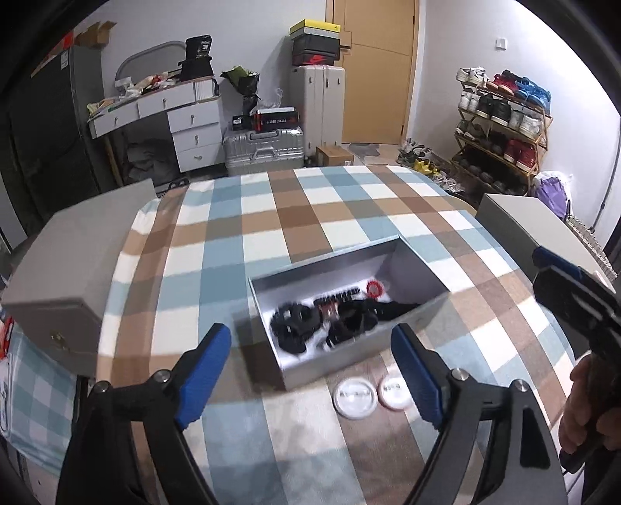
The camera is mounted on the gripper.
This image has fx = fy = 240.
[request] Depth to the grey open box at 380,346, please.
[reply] That's 217 mm.
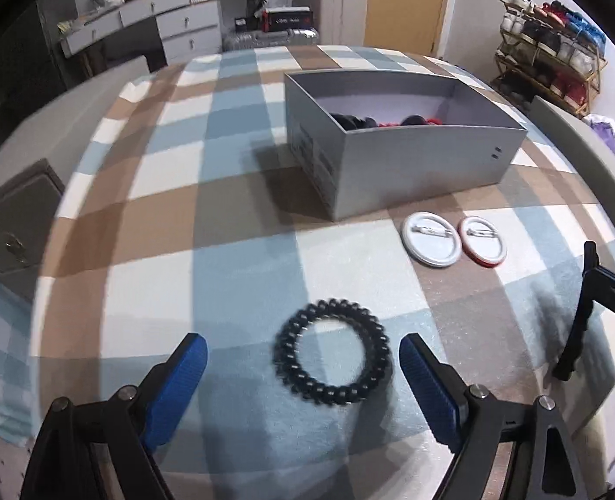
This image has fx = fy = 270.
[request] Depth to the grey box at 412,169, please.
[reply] That's 150 mm.
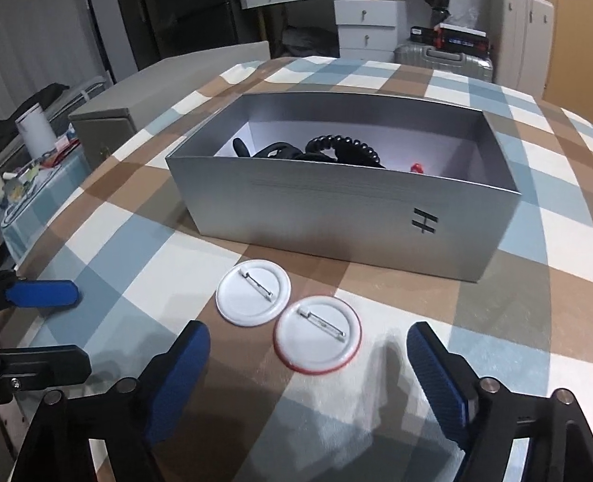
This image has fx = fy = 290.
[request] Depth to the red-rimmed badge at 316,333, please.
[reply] That's 133 mm.
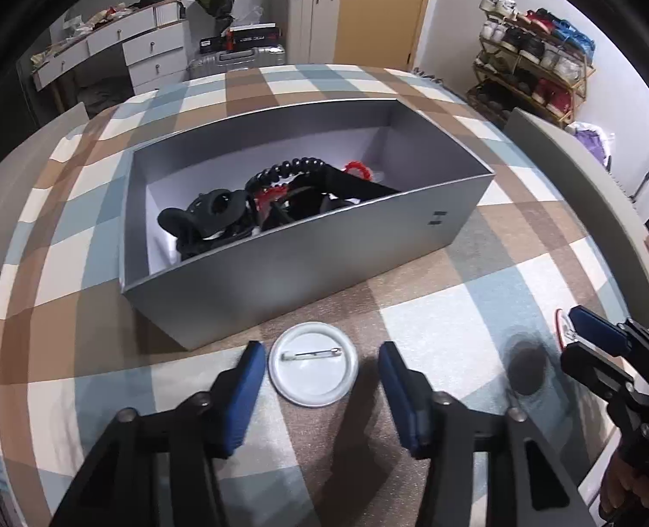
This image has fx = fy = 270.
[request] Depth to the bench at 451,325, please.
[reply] That's 138 mm.
